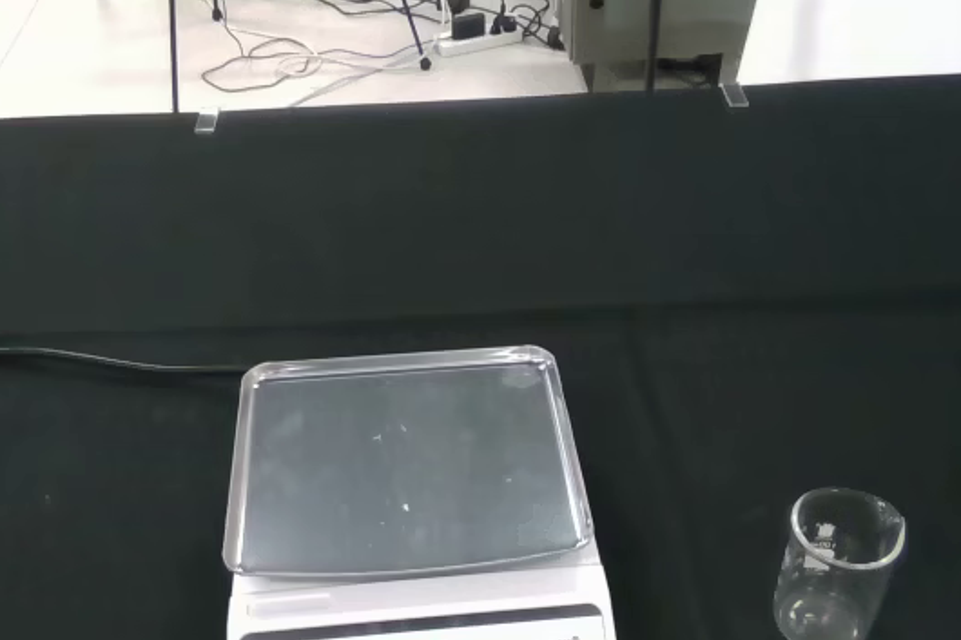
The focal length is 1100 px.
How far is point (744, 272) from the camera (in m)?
0.83
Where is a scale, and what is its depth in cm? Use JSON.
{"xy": [421, 617], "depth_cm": 54.1}
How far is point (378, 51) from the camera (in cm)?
262.0
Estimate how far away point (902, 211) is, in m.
0.89
